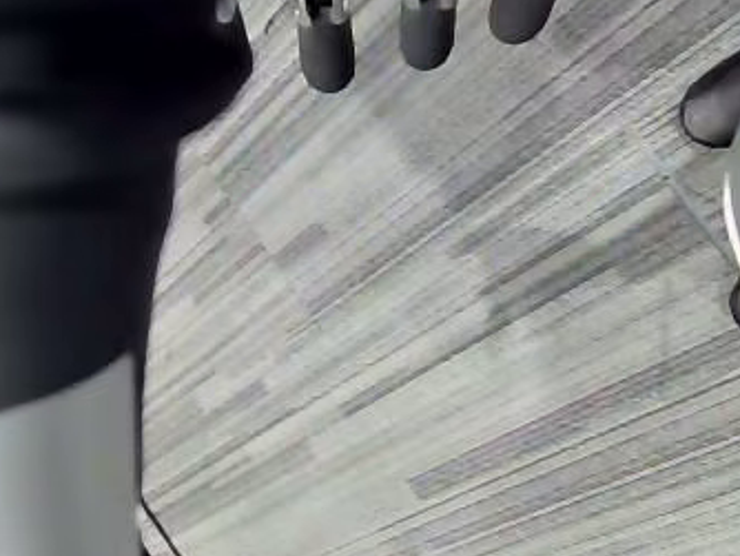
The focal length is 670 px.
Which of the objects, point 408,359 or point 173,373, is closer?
point 408,359

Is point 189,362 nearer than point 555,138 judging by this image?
No

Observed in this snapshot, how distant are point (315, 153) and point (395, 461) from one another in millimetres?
395

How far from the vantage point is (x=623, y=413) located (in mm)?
703

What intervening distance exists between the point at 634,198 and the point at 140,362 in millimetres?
622

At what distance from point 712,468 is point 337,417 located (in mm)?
421

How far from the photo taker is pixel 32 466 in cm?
6.3

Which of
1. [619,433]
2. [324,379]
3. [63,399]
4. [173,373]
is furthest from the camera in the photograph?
[173,373]

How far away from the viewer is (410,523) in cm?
87.8

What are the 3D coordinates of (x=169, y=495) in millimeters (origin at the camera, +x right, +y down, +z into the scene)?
(-318, 341, 1078)

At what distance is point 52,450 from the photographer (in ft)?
0.209

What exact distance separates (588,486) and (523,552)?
0.127m

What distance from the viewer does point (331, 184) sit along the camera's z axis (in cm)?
77.1

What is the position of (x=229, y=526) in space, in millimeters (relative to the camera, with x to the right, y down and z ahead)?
(-213, 371, 1036)

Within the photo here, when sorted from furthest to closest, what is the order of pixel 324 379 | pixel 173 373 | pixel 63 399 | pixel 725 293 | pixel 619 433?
pixel 173 373 → pixel 324 379 → pixel 619 433 → pixel 725 293 → pixel 63 399

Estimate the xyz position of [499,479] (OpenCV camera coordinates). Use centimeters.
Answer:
(14.7, 22.9, 79.8)

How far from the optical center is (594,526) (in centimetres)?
76.1

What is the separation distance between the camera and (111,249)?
0.059 m

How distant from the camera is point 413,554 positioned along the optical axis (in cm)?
89.2

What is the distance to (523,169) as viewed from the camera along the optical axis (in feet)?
2.177

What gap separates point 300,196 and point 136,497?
727 mm

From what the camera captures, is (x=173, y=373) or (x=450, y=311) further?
(x=173, y=373)

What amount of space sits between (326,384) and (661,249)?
434mm
